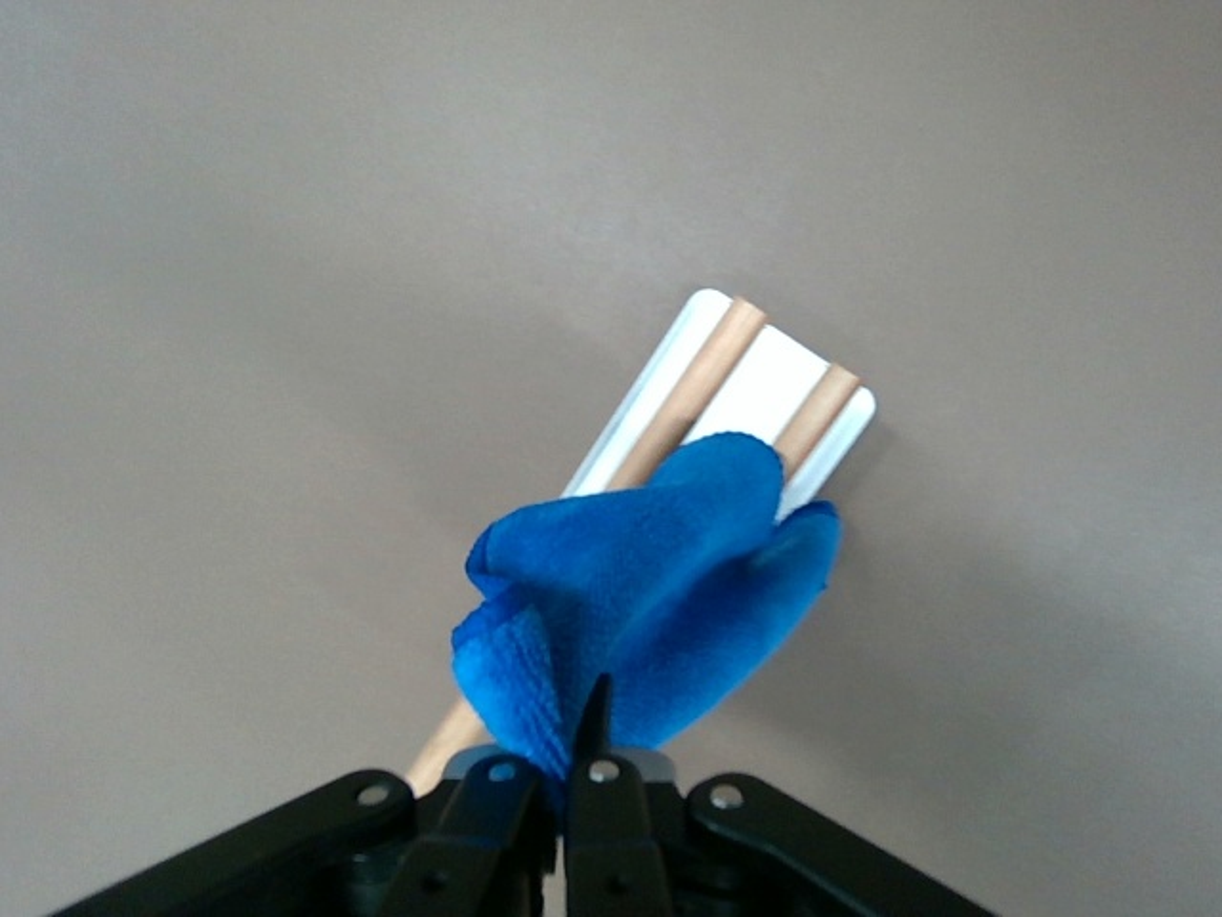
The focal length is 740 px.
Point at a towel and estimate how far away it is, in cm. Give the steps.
Pixel: (669, 583)
Edges: (607, 494), (694, 720)
Size in pixels = sqrt((694 - 607)^2 + (720 - 494)^2) = 242 px
Actual size ≈ 5.9 cm
Depth = focal length * actual size / size in pixels = 740 * 5.9 / 242 = 18.0 cm
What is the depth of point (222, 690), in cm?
46.7
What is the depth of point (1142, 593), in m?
0.360
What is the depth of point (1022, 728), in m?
0.378
